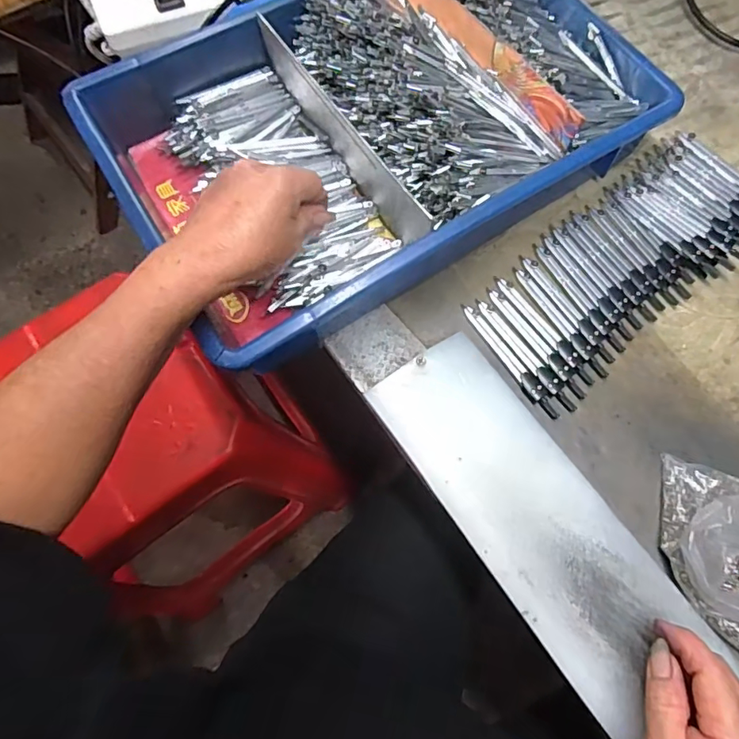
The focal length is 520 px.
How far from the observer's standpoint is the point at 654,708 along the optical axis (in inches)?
11.16

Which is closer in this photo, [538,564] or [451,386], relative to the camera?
[538,564]

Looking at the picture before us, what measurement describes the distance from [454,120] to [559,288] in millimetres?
161

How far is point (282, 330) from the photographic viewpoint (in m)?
0.35

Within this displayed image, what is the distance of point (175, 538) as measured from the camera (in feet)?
3.17

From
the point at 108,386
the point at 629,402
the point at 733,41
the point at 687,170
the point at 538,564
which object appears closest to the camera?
the point at 108,386

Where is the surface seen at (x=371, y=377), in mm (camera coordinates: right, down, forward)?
(5, 4, 412)

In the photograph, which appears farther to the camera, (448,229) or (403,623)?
(403,623)

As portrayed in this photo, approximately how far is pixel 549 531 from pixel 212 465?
36.6 centimetres

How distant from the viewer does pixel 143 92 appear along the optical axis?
1.482 feet

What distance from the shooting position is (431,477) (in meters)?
0.38

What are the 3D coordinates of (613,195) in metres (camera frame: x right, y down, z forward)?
(0.224, -0.160, 0.438)

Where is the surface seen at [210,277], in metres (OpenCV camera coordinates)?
(-0.090, -0.055, 0.313)

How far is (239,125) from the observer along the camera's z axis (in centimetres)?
45.3

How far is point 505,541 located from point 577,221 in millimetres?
278

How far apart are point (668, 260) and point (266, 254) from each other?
1.089ft

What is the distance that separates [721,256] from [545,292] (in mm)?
153

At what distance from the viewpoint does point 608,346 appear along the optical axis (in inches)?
15.74

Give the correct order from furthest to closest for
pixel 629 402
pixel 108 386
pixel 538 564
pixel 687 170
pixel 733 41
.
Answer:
pixel 733 41
pixel 687 170
pixel 629 402
pixel 538 564
pixel 108 386

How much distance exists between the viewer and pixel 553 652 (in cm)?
33.6

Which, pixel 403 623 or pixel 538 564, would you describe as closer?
pixel 538 564

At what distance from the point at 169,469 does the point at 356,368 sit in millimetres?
279

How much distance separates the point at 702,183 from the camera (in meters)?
0.43
